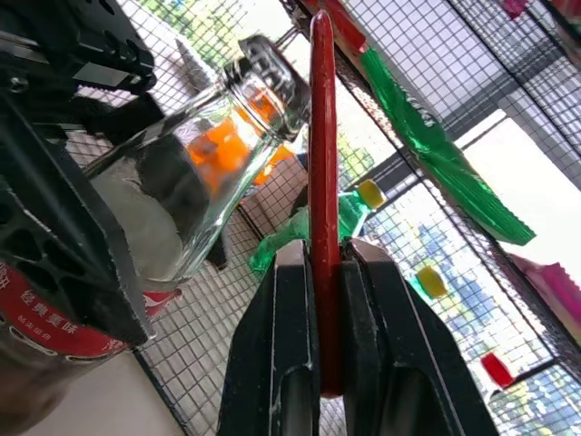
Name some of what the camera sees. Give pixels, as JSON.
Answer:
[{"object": "crown cap", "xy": [273, 74]}]

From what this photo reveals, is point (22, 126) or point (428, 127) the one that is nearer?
point (22, 126)

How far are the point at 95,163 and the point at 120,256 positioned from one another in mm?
50

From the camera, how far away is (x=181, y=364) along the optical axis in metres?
0.23

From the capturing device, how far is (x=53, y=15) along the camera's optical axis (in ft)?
0.33

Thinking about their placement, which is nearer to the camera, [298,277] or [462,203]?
[298,277]

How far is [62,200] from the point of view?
0.08m

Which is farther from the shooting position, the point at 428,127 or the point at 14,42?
the point at 428,127

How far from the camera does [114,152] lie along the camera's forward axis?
0.12 meters

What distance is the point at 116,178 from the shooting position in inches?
4.52

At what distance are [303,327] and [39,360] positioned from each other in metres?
0.10

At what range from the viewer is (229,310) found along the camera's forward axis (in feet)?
1.04

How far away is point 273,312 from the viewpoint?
6.8 cm

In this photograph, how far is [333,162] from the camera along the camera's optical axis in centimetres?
8.8

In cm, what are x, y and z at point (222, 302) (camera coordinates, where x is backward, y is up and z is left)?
(-31.6, -7.6, 5.6)

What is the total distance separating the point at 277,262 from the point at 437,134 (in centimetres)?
17.6

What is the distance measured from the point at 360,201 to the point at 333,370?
308 millimetres

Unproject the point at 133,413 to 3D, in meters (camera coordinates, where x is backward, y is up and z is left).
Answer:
(-0.187, -0.105, 0.081)
